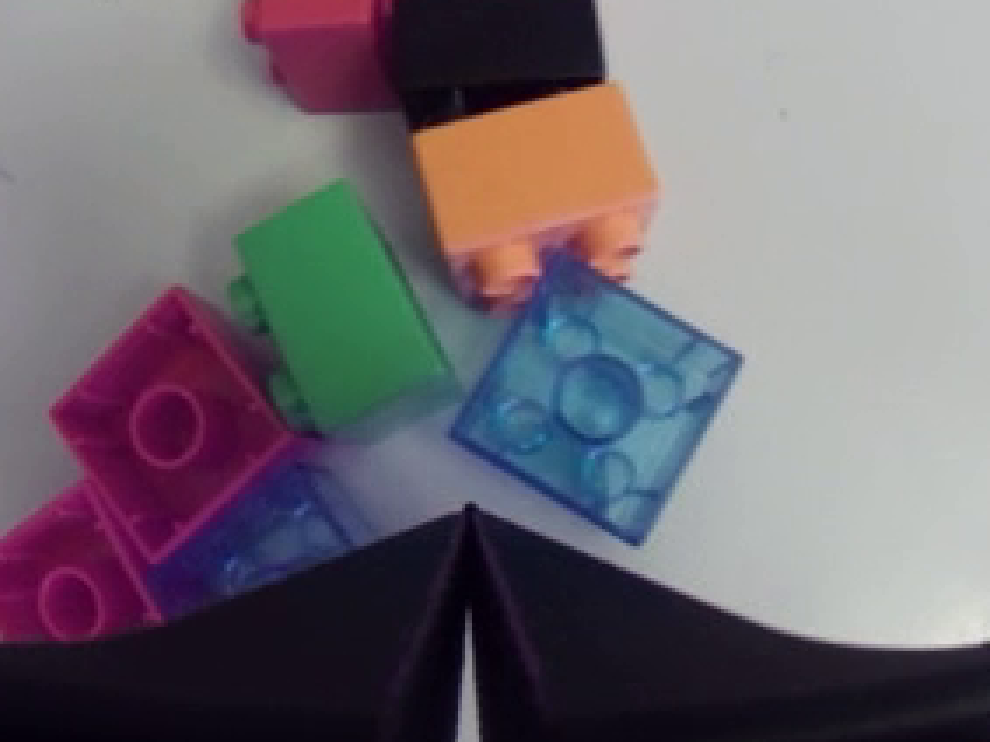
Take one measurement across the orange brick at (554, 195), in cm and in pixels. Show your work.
Physical size ~ 3.2 cm
Opposite edges: (436, 225), (653, 171)
Size in pixels = sqrt((653 - 436)**2 + (225 - 171)**2) = 224 px
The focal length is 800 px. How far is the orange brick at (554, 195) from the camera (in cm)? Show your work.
Distance = focal length * physical size / size in pixels = 800 * 3.2 / 224 = 11.4 cm
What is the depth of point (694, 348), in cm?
11.3
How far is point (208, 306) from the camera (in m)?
0.133
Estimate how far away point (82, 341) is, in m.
0.142
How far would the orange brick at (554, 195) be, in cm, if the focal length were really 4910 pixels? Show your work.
Distance = focal length * physical size / size in pixels = 4910 * 3.2 / 224 = 70.1 cm
